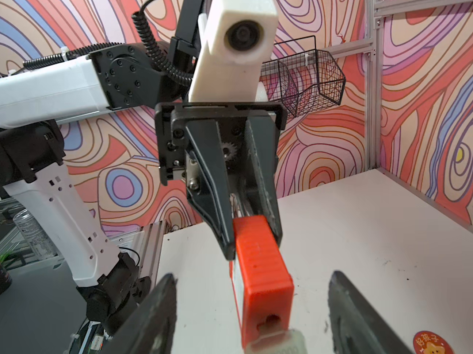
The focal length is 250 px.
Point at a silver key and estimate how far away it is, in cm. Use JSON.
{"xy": [278, 345], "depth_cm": 9.9}
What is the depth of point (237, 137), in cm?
17.2
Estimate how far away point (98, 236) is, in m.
0.416
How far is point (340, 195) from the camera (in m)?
0.731
